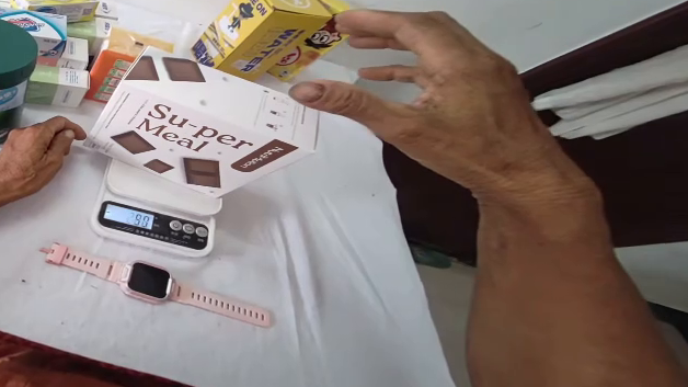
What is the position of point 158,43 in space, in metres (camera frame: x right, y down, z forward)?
(-0.162, -0.228, 0.385)

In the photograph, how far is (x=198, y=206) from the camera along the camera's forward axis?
1.298 ft

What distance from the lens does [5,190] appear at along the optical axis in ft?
0.738

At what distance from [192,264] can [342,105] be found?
25.6 cm

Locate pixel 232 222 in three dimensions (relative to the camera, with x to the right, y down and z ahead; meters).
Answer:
(-0.097, 0.052, 0.453)

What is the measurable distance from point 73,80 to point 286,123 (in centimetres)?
23.7

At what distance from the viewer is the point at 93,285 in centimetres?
30.2

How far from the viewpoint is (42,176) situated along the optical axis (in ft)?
0.830

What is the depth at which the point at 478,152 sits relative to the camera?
0.274 meters

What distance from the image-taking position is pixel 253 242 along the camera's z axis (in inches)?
18.28

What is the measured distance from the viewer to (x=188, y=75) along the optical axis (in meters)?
0.286

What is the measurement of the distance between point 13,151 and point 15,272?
149mm

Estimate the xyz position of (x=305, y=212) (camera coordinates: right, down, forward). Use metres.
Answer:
(-0.031, 0.036, 0.547)

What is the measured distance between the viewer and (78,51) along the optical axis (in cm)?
33.6

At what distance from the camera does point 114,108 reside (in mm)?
269
